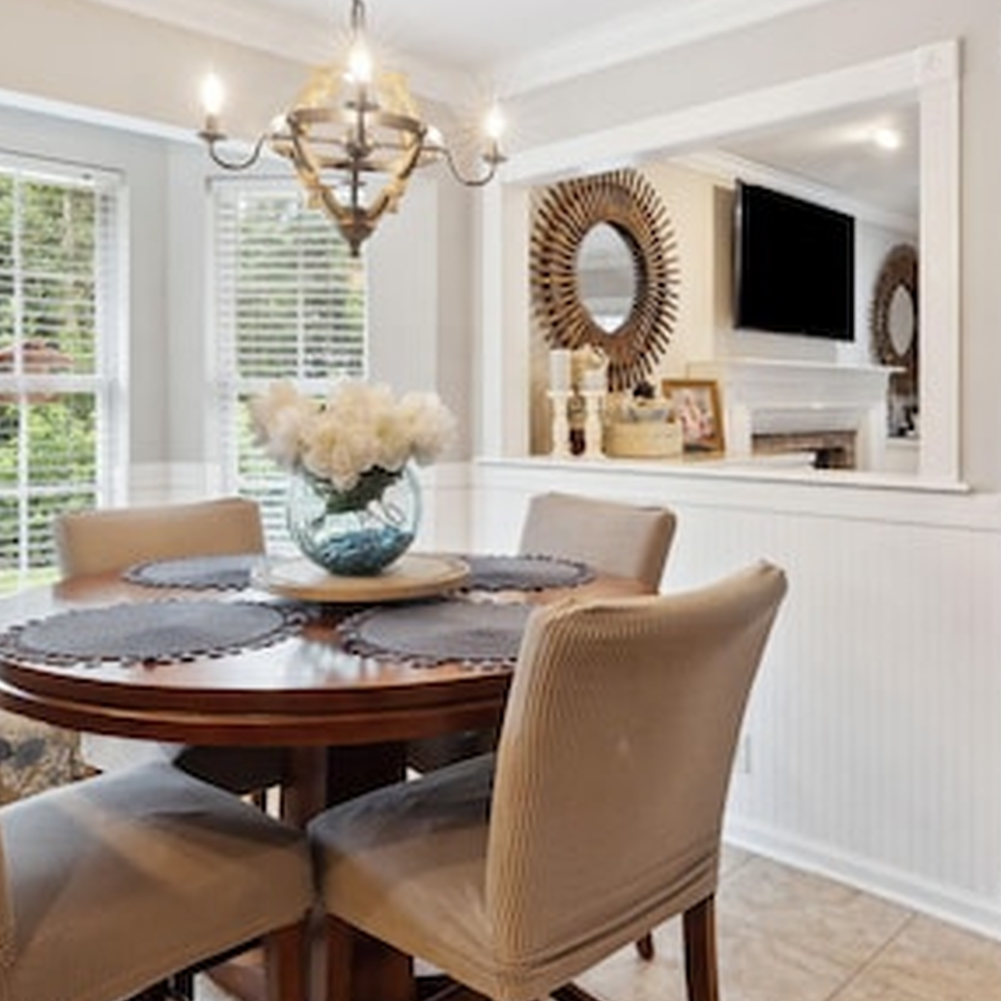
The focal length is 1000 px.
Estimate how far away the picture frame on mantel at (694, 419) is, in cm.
448.0
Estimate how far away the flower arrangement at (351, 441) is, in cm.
192.8
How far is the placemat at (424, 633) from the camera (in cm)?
170.4
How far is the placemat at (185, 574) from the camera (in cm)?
220.8
